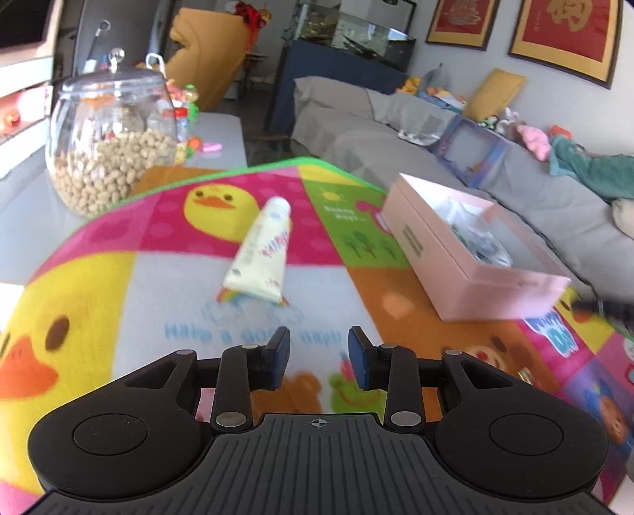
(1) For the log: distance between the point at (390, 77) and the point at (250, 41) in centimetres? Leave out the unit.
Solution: 114
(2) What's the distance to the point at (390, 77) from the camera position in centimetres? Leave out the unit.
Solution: 201
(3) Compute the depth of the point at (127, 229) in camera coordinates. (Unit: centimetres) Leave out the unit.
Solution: 24
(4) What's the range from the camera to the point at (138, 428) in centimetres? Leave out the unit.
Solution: 5
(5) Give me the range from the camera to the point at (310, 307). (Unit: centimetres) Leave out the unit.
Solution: 24
